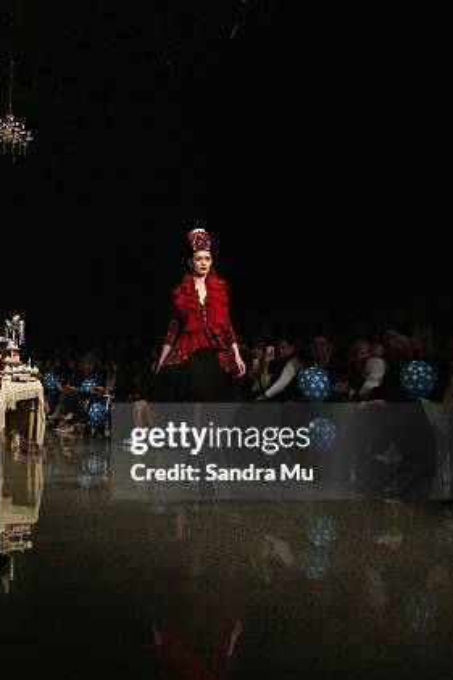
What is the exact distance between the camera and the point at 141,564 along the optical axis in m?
3.08

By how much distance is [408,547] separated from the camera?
3483 mm

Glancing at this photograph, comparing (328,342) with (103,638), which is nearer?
(103,638)

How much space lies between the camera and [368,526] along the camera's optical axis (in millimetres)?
3957

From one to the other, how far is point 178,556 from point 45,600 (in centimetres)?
76

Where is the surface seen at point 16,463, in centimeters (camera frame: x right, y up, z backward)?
(-165, -97, -659)

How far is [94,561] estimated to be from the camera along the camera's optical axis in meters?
3.13

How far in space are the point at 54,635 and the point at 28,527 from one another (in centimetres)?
168

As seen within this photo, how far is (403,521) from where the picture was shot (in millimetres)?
4127

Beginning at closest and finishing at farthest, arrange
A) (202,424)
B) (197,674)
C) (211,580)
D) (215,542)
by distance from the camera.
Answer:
(197,674), (211,580), (215,542), (202,424)

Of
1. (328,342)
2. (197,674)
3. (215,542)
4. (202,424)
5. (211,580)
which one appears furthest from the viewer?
(328,342)

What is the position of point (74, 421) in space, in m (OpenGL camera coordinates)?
(-1.83, -0.98, -10.12)

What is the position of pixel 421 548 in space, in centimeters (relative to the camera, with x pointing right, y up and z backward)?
(78, -83, -346)

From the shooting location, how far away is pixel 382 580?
289 cm

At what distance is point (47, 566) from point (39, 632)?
82cm

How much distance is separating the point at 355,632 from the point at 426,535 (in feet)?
5.09

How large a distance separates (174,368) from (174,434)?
16.6 inches

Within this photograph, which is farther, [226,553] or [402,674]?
[226,553]

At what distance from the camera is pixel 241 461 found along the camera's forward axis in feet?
17.5

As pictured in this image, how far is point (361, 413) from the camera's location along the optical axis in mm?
5113

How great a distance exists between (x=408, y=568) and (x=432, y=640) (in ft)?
2.82

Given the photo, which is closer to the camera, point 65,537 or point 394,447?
point 65,537

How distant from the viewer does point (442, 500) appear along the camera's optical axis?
4.86 meters
